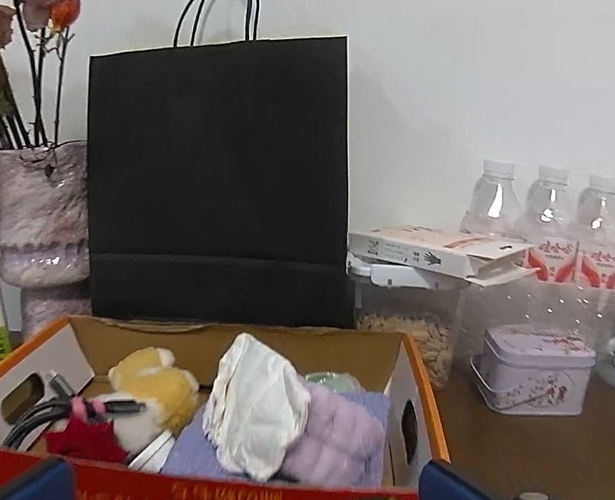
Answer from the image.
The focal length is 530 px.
1. For this image, determine the depth of the spot at pixel (589, 340). Measure in centimetres.
About 52.2 cm from the camera.
2. For this image, determine the depth of the spot at pixel (427, 225). Measure in centimetres.
About 57.3 cm from the camera.
3. For this image, determine the depth of the spot at pixel (239, 293). Measure in centimetres.
About 48.8 cm from the camera.
4. For this image, determine the depth of the spot at pixel (554, 77). Measure in centimetres.
About 51.9 cm from the camera.
5. For this image, determine the depth of the spot at pixel (575, 120). Measure in centimetres.
About 52.6 cm from the camera.
